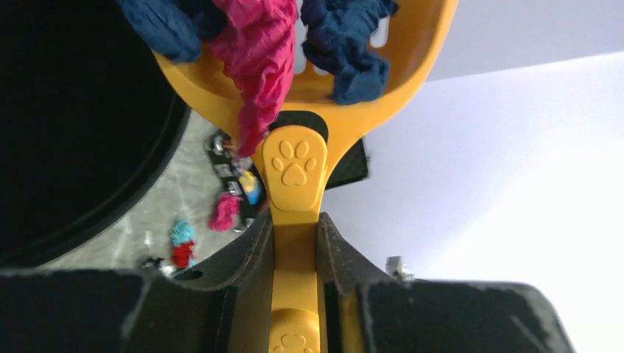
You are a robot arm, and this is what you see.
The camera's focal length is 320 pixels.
Q: Estimate the real-world distance between pixel x=418, y=260 and pixel x=279, y=103.
A: 95.4 centimeters
Q: Tell me the distance between the camera and pixel x=266, y=330.
A: 12.4 centimeters
Q: how about pixel x=178, y=115, is it farther than 35 centimeters from the camera
A: no
Q: Identify the one closer to the camera: pixel x=279, y=103 or pixel x=418, y=260.
A: pixel x=279, y=103
